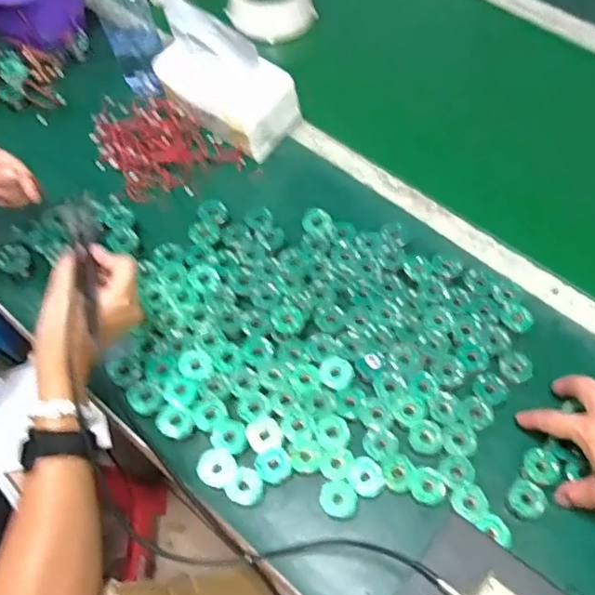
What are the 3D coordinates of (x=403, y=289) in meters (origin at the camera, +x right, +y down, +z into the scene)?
(0.115, -0.008, 0.626)

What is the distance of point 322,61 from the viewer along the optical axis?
2.887 ft

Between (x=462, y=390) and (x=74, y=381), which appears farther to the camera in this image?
(x=462, y=390)

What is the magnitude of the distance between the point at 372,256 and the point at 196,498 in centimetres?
31.2

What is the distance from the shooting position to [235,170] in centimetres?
75.6

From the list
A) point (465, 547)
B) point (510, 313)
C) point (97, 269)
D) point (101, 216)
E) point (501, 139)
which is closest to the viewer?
point (465, 547)

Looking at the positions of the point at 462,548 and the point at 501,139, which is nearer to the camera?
the point at 462,548

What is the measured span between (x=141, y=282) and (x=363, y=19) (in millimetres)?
558

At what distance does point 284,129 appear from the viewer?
75.7 centimetres

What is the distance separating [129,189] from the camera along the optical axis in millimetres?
738

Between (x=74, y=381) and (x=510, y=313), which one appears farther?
(x=510, y=313)

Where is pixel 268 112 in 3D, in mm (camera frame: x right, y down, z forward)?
(-35, -228, 733)

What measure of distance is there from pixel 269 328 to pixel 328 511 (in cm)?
19.4

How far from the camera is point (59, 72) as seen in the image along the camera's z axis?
0.864 meters

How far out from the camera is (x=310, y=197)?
27.81 inches

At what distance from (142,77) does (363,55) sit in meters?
0.315

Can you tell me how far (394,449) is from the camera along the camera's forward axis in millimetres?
532

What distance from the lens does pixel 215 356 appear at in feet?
1.950

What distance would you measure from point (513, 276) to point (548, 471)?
9.07 inches

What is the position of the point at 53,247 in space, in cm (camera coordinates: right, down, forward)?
(-26.9, -5.4, 67.6)

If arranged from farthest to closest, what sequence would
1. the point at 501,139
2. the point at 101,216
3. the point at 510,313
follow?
the point at 501,139 → the point at 101,216 → the point at 510,313

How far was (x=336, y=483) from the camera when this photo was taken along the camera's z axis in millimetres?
515

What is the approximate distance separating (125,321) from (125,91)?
1.449 feet
